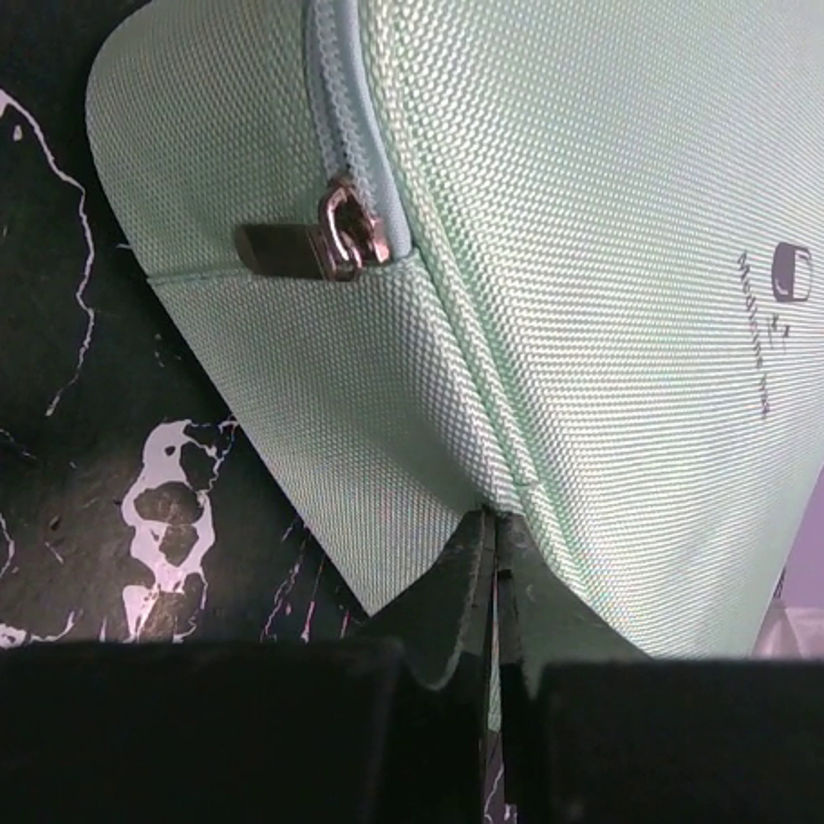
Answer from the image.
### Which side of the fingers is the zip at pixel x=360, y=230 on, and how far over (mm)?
19 millimeters left.

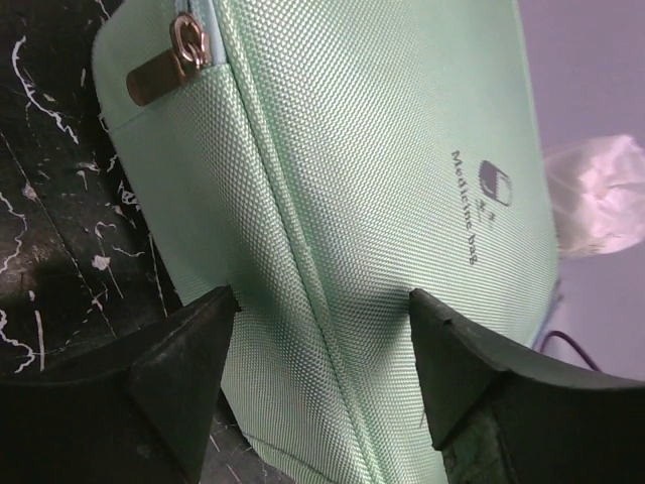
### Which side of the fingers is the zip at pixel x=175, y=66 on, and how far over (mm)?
40 millimeters left.

